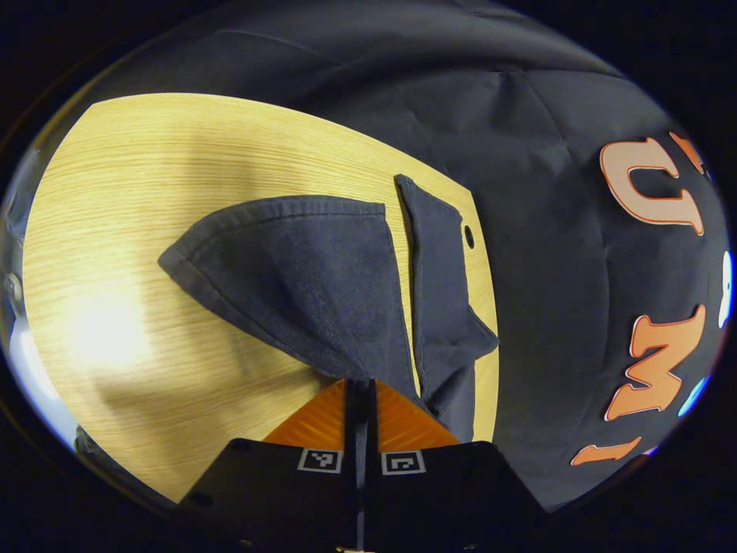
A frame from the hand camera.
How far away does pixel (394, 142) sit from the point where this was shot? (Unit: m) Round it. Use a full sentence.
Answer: The camera is separated from pixel (394, 142) by 0.67 metres.
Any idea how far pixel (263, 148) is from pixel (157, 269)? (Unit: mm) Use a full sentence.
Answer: A straight line from pixel (263, 148) to pixel (157, 269) would be 143 millimetres long.
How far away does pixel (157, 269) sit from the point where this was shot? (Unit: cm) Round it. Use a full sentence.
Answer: Relative to the camera, pixel (157, 269) sits at a depth of 11 centimetres.
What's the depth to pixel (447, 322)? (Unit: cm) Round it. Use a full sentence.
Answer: Along the camera's viewing axis, pixel (447, 322) is 36 centimetres out.
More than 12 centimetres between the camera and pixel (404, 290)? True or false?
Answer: True
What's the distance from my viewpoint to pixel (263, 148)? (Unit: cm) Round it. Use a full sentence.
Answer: Along the camera's viewing axis, pixel (263, 148) is 17 centimetres out.
